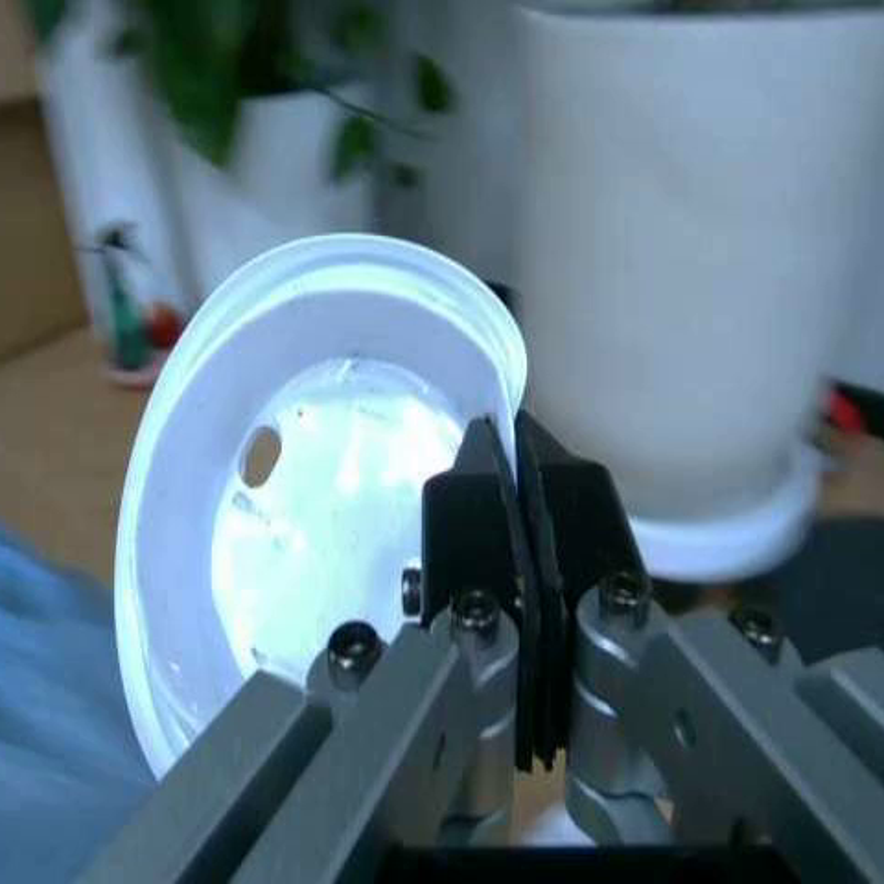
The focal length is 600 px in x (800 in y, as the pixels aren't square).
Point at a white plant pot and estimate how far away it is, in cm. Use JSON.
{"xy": [702, 146], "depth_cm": 53.4}
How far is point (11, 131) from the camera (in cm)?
124.7
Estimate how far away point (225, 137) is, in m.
0.88
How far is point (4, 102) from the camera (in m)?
1.20
